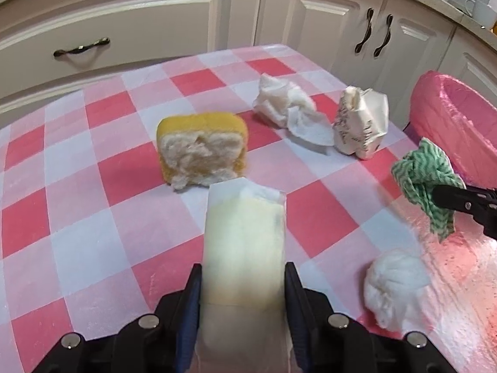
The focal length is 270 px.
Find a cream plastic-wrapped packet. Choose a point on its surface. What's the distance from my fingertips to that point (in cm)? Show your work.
Where the fingertips would meet: pixel (243, 275), depth ≈ 13.1 cm
Cream plastic-wrapped packet: pixel (242, 233), depth ≈ 11.7 cm
Forward = object depth - fingertip depth = 11.7 - 13.1 = -1.4 cm
Right of the fingertips ≈ 0.0 cm
Down from the fingertips ≈ -2.3 cm
Straight-line distance = √(forward² + right² + down²) = √((-1.4)² + 0.0² + (-2.3)²) = 2.7 cm
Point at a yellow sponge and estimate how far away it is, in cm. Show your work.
Position in the image: (201, 150)
Edges: (159, 156), (247, 141)
Apparent span = √((247 - 159)² + (156 - 141)²) = 89 px
Physical span ≈ 6.3 cm
Depth = focal length · physical span / apparent span = 270 · 6.3 / 89 = 19.1 cm
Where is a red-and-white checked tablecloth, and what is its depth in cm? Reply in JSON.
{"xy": [28, 224], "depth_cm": 17.7}
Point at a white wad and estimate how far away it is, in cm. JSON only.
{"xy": [393, 289], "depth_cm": 14.0}
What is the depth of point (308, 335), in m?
0.072
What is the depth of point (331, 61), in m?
0.569
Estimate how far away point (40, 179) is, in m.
0.204
